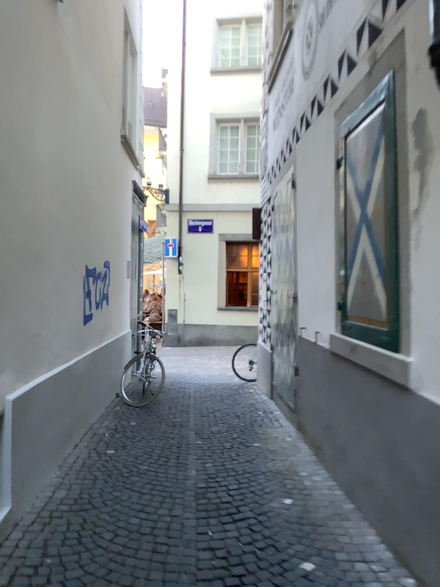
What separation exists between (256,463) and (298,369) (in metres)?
1.21

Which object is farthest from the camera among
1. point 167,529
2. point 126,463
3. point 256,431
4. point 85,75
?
point 256,431

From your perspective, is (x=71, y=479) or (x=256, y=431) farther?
(x=256, y=431)

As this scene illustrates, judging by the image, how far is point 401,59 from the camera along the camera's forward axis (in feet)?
7.82

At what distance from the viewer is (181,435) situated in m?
4.66

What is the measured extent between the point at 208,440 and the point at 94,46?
393 centimetres

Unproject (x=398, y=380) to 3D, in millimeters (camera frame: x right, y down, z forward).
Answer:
(940, 489, 2539)

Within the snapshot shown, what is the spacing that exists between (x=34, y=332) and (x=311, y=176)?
103 inches

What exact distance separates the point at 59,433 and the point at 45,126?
7.43 feet

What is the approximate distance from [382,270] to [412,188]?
55cm

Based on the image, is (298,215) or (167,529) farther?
(298,215)

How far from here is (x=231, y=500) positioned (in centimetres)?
325

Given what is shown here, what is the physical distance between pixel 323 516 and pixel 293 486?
500mm

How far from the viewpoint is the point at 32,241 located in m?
3.08

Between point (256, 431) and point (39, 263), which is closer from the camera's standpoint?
point (39, 263)

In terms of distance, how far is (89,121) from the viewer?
4758mm

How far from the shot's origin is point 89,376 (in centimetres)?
478

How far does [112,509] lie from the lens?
304 cm

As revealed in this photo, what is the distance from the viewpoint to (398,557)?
2.45 m

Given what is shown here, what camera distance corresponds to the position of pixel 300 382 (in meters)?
4.79

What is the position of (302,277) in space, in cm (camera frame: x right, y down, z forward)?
(81, -9, 469)

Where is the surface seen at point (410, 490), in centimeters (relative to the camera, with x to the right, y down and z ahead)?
(92, 98, 235)

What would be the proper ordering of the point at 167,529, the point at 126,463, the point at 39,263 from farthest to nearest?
1. the point at 126,463
2. the point at 39,263
3. the point at 167,529
